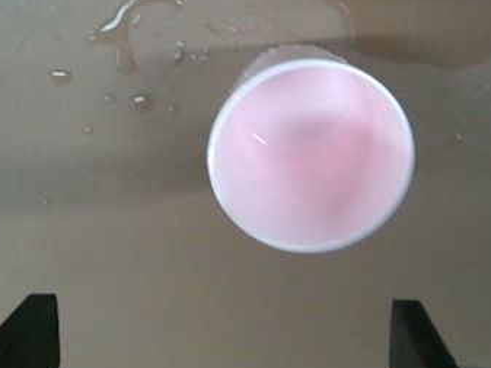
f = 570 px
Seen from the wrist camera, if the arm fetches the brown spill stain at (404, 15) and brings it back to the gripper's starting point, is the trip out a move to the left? no
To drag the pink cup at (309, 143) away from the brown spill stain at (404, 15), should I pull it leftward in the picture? yes
